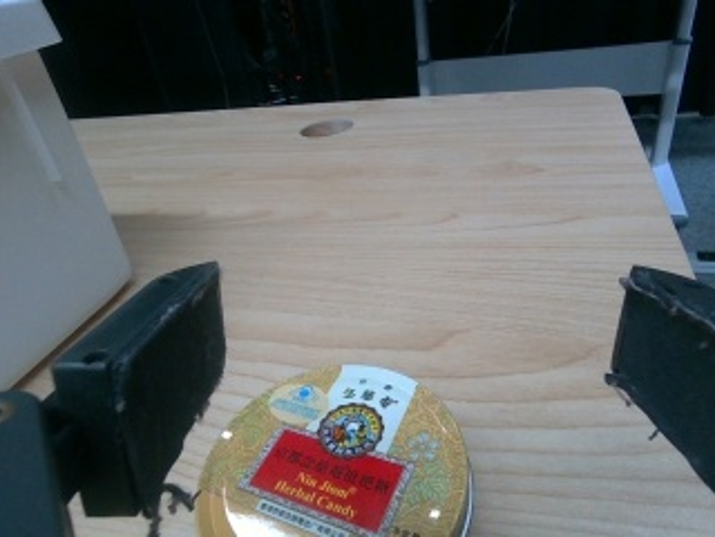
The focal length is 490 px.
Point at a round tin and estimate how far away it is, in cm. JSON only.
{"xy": [336, 462], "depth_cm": 12.5}
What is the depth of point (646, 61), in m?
1.342
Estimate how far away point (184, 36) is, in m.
1.765
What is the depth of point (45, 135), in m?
0.199
